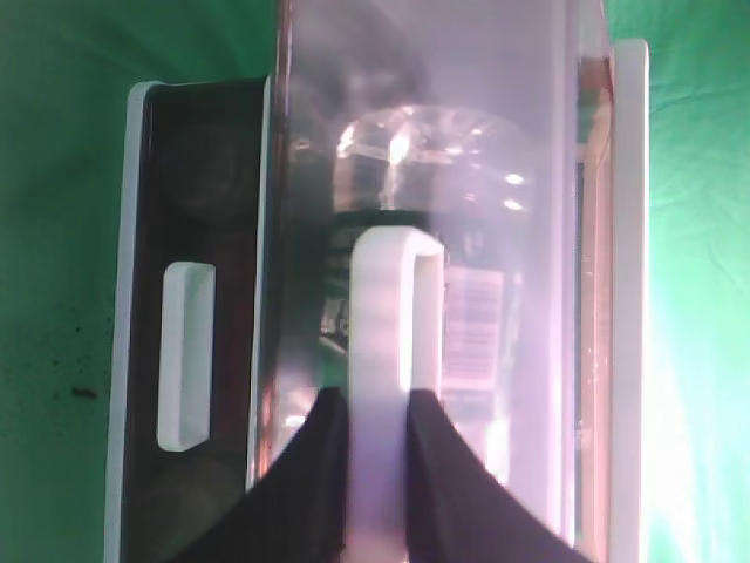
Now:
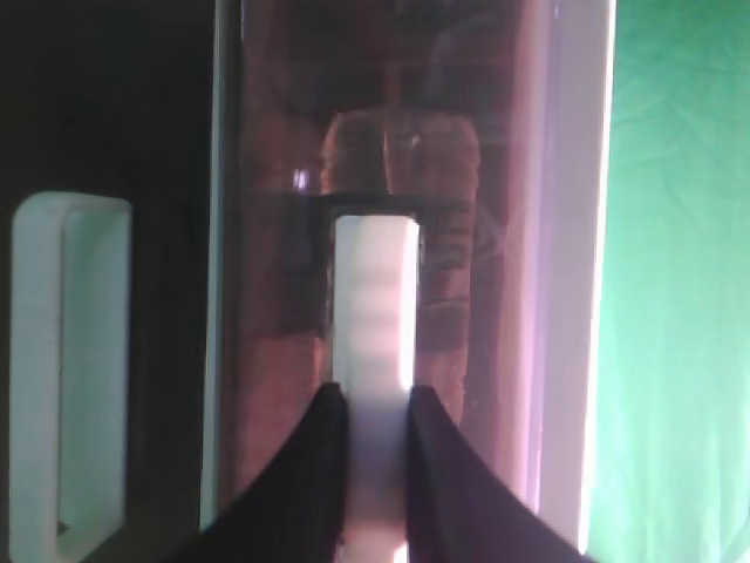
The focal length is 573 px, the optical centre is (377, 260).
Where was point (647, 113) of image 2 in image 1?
[688, 198]
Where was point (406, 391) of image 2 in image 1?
moved
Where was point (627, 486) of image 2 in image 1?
[690, 493]
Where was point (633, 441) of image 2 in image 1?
[693, 456]
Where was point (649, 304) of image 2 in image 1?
[700, 345]
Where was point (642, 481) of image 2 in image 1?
[703, 489]
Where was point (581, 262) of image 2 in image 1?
[634, 303]
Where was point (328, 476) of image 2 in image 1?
on the gripper
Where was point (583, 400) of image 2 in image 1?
[639, 382]
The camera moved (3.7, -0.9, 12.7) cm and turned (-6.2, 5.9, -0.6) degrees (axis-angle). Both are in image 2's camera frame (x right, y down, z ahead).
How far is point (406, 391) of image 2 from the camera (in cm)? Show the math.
In image 1: it moved, so can't triangulate
Estimated depth ~ 10.5 cm
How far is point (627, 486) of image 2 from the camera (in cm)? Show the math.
In image 1: (690, 493)
Lens distortion: small
Without the rotation = (690, 493) rotated by (6.2, -5.9, 0.6) degrees = (606, 417)
Disparity in y = 417 - 486 = -69 px
Pixels from centre = 417 - 260 = 157 px
Depth = (focal length * move down - pixels from centre * move ahead) / disparity = (573 * (-0.9) - 157 * 12.7) / (-69) = (-515.7 - 1993.9) / (-69) = -2509.6 / (-69) = 36.4 cm
